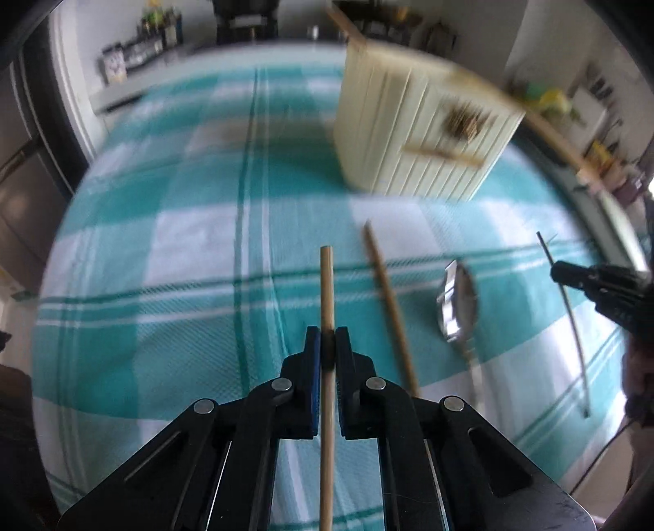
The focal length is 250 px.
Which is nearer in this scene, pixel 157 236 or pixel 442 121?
pixel 442 121

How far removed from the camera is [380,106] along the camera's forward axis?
156 millimetres

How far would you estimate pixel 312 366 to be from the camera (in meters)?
0.08

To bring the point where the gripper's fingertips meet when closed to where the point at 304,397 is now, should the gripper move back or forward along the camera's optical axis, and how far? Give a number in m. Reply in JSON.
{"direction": "back", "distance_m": 0.063}

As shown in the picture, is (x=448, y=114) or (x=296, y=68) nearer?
(x=448, y=114)

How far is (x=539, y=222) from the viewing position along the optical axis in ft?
0.88

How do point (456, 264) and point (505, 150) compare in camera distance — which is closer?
point (456, 264)

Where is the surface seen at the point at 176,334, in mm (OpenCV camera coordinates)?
(-101, 43, 147)

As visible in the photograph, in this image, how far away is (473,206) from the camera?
0.25 m

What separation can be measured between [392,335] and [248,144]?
0.25 meters

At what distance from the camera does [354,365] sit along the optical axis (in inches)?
3.16

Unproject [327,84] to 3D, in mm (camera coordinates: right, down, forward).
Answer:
(5, -355, 388)

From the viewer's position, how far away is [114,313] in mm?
144

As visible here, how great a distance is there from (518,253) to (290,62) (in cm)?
57.0

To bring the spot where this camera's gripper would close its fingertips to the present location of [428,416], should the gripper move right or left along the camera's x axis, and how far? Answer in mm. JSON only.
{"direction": "right", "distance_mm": 31}

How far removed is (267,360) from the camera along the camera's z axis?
0.15 m

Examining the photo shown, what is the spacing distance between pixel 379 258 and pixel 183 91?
500 millimetres

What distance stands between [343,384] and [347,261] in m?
0.13

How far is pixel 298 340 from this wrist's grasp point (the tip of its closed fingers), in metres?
0.03

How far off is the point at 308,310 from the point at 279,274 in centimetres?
3.4

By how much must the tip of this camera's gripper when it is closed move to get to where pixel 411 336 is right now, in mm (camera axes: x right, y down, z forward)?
(61, 12, 37)

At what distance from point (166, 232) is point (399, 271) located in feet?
0.65

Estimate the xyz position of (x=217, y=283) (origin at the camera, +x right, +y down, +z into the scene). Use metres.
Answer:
(-0.077, 0.009, 0.170)

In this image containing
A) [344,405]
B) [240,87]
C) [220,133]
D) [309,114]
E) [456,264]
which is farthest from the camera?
[240,87]

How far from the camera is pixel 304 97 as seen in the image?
0.34 meters

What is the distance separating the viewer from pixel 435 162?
0.20 meters

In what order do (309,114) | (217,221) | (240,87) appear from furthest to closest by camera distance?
1. (240,87)
2. (309,114)
3. (217,221)
